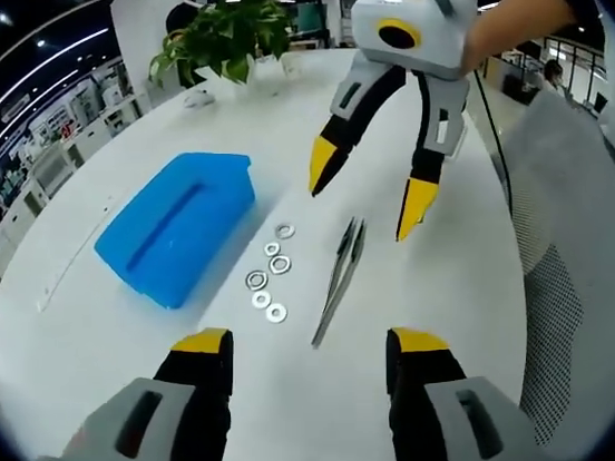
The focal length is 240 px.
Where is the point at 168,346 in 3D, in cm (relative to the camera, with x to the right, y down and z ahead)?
(-11.6, 9.8, 15.3)

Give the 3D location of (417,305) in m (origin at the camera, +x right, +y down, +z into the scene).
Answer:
(0.084, 0.058, 0.159)

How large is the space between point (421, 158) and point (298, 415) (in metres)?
0.191

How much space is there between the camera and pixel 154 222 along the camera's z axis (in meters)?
0.244

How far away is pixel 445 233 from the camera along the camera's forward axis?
0.648 feet

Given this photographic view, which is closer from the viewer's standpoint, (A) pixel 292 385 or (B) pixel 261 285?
(A) pixel 292 385

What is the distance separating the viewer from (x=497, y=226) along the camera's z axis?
191 mm

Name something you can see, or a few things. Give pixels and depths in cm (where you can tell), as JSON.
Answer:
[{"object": "mesh office chair", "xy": [570, 293]}, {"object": "tweezers", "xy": [342, 271], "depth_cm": 18.9}]

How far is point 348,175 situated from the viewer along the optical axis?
27.1cm

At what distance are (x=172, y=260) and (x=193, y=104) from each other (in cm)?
66.7

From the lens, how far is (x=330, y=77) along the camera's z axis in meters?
0.620

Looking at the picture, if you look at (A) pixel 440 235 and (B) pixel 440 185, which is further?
(B) pixel 440 185

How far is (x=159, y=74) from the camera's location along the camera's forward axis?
0.389 meters

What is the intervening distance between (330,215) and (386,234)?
5.8cm

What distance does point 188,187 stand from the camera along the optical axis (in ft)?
0.933

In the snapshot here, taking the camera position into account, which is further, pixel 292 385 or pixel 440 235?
pixel 440 235

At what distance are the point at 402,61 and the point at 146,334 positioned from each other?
30.4cm

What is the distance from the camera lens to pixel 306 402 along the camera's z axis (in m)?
0.123
